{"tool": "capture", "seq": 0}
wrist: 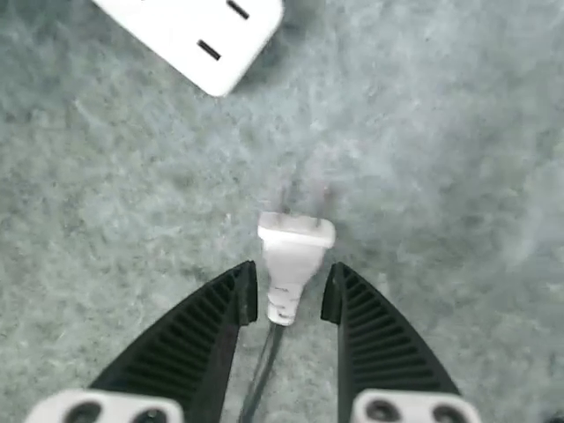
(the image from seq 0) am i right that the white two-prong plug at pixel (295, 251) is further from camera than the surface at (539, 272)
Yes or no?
no
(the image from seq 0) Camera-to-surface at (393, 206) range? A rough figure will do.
137 millimeters
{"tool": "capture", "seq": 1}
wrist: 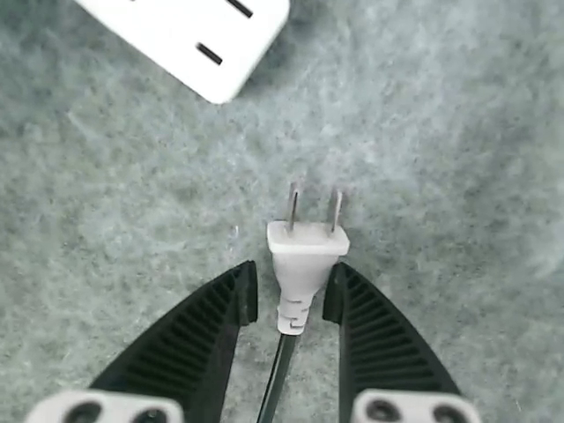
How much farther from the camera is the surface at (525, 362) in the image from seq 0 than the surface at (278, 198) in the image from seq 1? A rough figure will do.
36 millimeters
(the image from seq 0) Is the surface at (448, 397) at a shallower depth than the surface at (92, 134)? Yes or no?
yes
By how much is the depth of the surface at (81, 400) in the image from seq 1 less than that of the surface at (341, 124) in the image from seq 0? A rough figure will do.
57 millimeters
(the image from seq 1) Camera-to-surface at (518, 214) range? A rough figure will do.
128 millimeters
